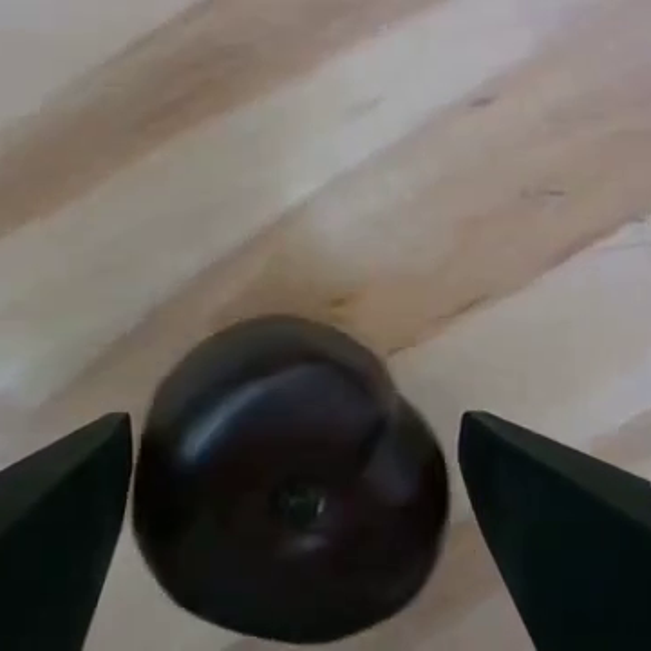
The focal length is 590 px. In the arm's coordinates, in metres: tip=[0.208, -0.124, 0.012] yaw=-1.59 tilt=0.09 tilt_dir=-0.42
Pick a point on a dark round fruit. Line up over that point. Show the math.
Dark round fruit: at (286, 474)
Where the gripper would land: (301, 433)
Offset right in the picture ~ -0.005 m
Offset up in the picture ~ 0.002 m
Picture right, in the arm's axes = (cos(yaw), sin(yaw)) = (cos(-1.59), sin(-1.59)) = (-0.019, -1.000)
Picture up, in the arm's axes = (-sin(yaw), cos(yaw)) = (1.000, -0.019)
Move = offset right * picture right + offset up * picture up = -0.005 * (-0.019, -1.000) + 0.002 * (1.000, -0.019) = (0.002, 0.005) m
Goal = tip + move = (0.208, -0.124) + (0.002, 0.005) = (0.210, -0.119) m
Length of the move = sqrt(0.002**2 + 0.005**2) = 0.005 m
Lined up to begin with (within 0.02 m)? 0.005 < 0.02, so yes
